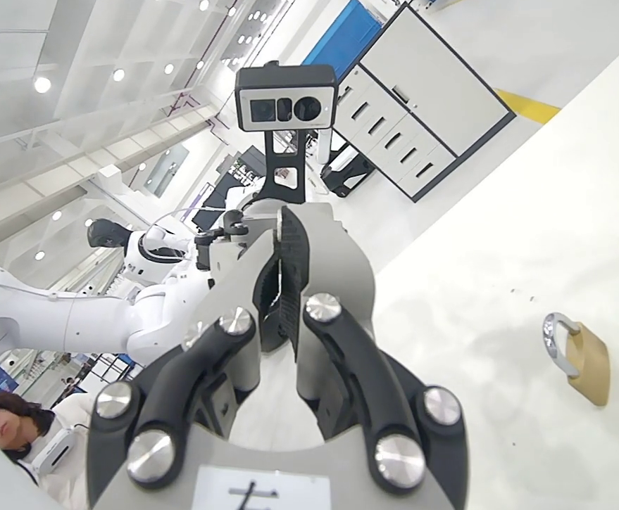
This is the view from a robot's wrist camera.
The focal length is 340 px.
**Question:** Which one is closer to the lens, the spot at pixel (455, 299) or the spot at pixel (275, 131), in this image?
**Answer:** The spot at pixel (275, 131) is in front.

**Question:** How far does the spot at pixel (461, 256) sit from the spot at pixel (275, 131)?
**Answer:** Best guess: 1 ft.

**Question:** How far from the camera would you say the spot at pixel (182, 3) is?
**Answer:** 15 ft or so.

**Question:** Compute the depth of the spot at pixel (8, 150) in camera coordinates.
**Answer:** Roughly 12 ft from the viewpoint.

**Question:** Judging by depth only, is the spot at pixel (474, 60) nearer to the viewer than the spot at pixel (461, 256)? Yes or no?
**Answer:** No.

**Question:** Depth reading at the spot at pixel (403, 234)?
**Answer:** The spot at pixel (403, 234) sits about 7 ft away.

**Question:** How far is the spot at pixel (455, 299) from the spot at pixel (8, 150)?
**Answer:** approx 17 ft

